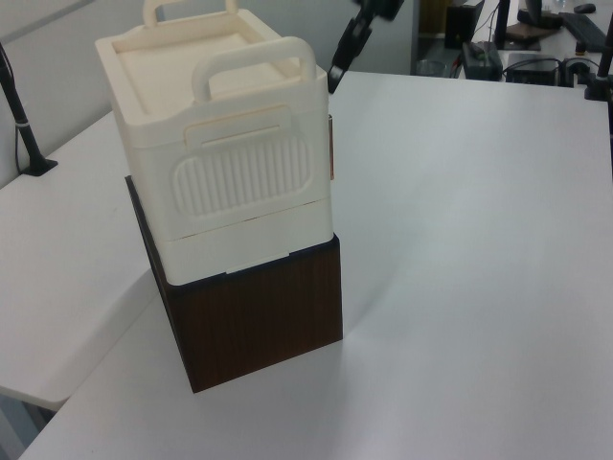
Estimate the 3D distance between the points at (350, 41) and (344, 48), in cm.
1.5
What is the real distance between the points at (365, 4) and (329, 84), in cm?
12.3
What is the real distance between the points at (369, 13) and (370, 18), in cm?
0.7
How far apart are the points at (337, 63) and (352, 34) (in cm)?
6.2
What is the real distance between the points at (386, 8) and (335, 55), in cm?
9.4
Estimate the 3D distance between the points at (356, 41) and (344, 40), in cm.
1.8
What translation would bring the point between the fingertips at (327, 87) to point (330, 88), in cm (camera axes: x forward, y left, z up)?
-0.7, -0.6, -0.3
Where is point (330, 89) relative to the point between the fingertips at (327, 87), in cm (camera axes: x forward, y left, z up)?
-0.7, -0.6, -0.5
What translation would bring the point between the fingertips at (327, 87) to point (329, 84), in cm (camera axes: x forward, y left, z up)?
-1.4, -0.4, 0.1
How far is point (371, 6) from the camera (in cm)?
81.3
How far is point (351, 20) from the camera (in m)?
0.839
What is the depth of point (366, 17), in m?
0.819
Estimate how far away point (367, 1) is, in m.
0.813
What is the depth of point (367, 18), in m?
0.820
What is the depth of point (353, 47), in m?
0.819
